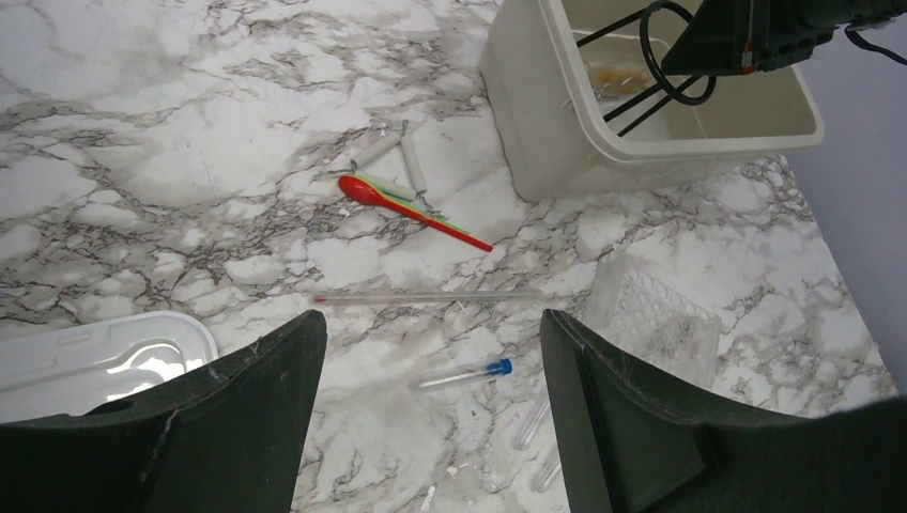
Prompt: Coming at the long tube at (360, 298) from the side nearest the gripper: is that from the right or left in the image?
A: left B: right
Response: B

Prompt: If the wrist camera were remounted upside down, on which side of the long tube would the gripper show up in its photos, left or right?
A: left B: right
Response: A

